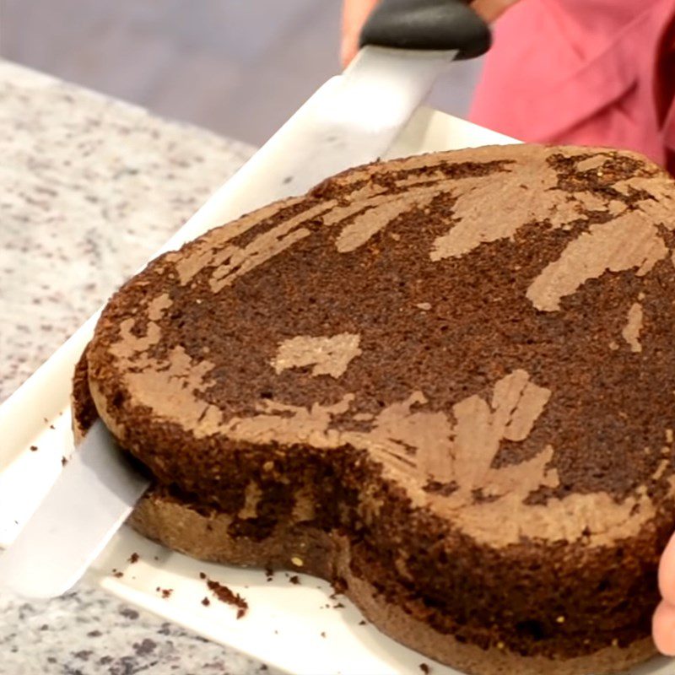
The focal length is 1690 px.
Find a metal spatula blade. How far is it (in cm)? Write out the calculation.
Position in the image: (359, 114)
Endpoints: (275, 195), (456, 50)
Apparent size = sqrt((456 - 275)^2 + (195 - 50)^2) = 232 px
Physical size ≈ 9.7 cm
Distance = focal length * physical size / apparent size = 1690 * 9.7 / 232 = 70.7 cm
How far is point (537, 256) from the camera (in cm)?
61.5
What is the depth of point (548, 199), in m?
0.639
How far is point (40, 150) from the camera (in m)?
0.870
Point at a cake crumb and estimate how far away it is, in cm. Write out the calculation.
Position in the image: (228, 596)
Endpoints: (207, 580), (246, 611)
Apparent size = sqrt((246 - 207)^2 + (611 - 580)^2) = 50 px
Physical size ≈ 1.7 cm
Distance = focal length * physical size / apparent size = 1690 * 1.7 / 50 = 57.5 cm
